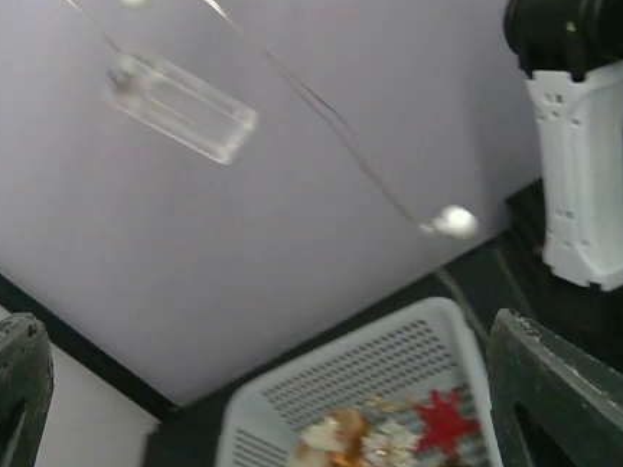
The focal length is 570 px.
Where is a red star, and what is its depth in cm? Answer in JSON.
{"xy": [444, 421], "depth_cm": 65.2}
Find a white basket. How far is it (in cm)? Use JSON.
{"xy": [418, 349], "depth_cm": 68.9}
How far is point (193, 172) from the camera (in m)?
0.836
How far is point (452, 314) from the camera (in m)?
0.637
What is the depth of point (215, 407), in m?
0.957
